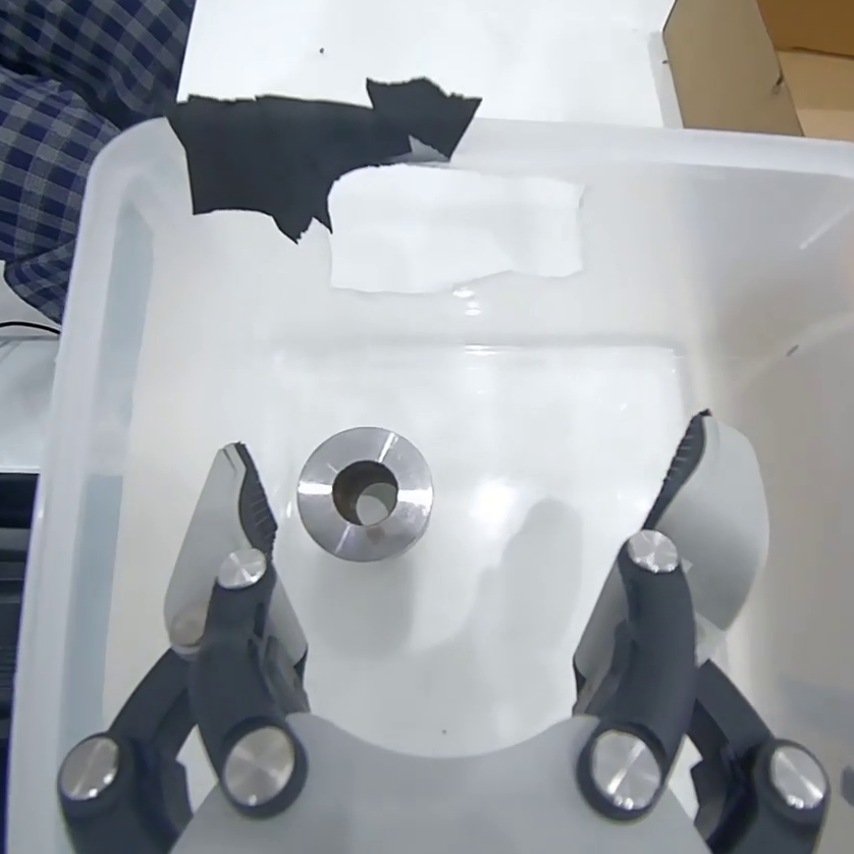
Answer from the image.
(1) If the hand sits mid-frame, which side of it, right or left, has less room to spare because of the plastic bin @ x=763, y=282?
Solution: Right.
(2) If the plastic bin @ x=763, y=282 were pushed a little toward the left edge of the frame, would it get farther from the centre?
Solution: No.
